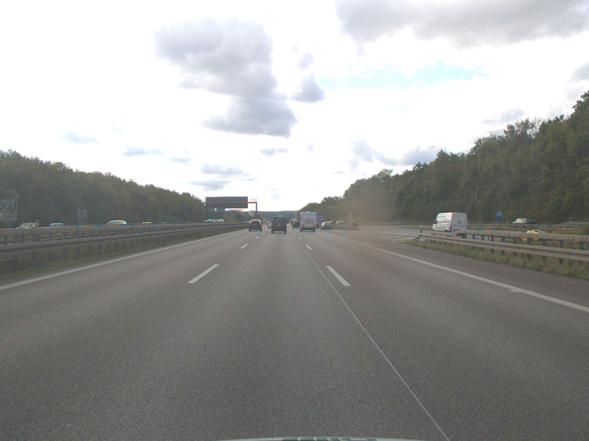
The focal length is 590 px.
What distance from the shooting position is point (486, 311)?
10.2 metres

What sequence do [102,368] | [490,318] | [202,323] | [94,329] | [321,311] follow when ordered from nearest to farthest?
[102,368] < [94,329] < [202,323] < [490,318] < [321,311]

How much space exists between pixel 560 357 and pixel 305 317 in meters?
3.89

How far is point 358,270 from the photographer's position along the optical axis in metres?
18.6

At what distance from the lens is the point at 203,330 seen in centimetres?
829

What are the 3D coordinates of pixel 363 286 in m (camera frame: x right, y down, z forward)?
(1.62, 1.48, 13.99)

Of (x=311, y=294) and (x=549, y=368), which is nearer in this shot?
(x=549, y=368)

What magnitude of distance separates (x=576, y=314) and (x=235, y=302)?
596 cm

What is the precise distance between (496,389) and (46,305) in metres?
8.11

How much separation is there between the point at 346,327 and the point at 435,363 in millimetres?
2342

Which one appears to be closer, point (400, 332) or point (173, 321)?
point (400, 332)

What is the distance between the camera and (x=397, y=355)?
22.7 feet

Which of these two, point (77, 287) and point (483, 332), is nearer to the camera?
point (483, 332)

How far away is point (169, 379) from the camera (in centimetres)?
577

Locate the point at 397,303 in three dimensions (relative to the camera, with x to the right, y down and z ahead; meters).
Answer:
(1.93, 1.49, 11.13)

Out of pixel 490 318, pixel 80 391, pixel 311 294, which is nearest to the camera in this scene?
pixel 80 391

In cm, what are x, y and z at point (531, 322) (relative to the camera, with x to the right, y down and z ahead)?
(368, 151, 922)

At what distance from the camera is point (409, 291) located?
13.1 meters

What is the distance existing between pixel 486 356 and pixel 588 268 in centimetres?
1229

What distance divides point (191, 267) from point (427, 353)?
499 inches

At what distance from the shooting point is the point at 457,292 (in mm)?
13005

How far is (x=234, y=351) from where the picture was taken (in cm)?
698

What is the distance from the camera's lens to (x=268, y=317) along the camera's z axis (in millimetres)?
9526
